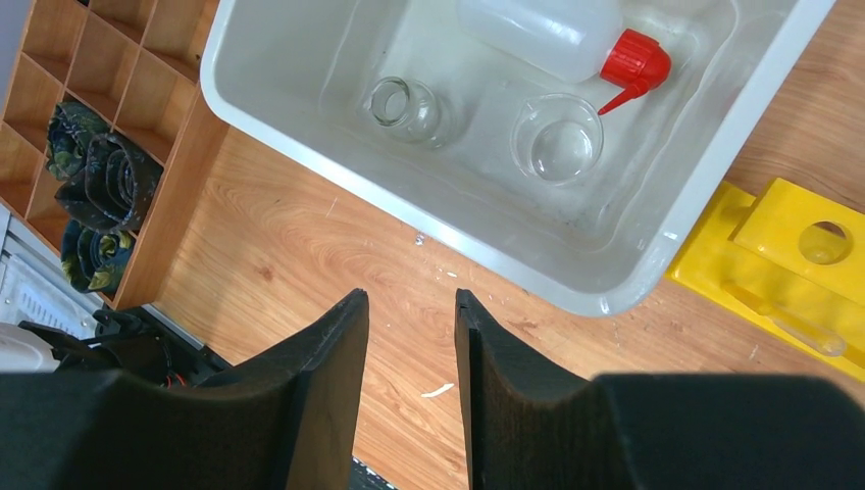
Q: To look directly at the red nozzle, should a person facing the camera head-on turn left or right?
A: Left.
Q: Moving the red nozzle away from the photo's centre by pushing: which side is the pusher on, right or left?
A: Left.
